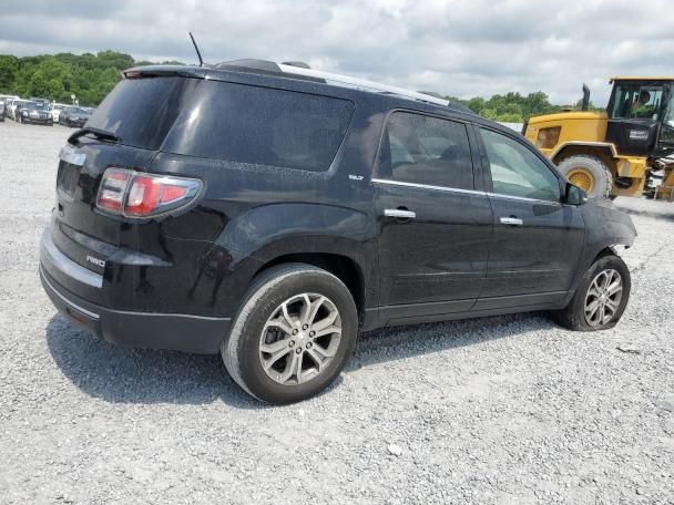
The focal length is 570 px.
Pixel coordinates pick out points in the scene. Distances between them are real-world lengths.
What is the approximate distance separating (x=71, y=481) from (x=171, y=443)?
1.56ft

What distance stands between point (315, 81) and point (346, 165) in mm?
515

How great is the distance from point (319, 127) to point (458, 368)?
1.94 meters

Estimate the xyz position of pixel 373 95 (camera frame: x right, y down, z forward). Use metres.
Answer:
(0.22, -0.96, 3.49)

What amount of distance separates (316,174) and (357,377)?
4.53ft

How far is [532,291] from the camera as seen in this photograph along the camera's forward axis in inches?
176

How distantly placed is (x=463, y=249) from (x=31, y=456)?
8.96 ft

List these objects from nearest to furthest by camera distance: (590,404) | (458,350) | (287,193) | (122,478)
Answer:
(122,478), (287,193), (590,404), (458,350)

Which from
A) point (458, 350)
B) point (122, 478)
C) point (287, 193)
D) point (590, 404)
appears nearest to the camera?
point (122, 478)

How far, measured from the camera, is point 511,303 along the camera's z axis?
14.3 feet

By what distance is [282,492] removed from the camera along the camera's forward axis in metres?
2.51

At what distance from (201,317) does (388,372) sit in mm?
1449

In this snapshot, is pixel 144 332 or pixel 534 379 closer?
pixel 144 332

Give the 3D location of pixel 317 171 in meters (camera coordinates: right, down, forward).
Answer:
(-0.11, -0.45, 3.17)

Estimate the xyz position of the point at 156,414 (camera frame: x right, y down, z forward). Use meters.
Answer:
(-0.95, 0.86, 3.03)

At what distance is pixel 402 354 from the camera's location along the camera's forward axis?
4.13 meters

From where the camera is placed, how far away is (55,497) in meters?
2.34

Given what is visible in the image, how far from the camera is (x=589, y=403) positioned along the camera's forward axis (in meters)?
3.62

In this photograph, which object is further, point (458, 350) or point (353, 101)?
point (458, 350)

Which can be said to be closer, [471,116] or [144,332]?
[144,332]

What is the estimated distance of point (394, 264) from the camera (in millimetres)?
3496

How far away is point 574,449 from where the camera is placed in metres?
3.07

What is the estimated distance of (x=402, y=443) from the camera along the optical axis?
2.97 meters
